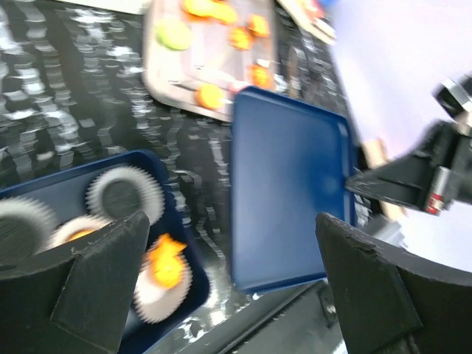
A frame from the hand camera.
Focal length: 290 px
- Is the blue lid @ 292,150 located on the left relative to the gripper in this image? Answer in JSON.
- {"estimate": false}
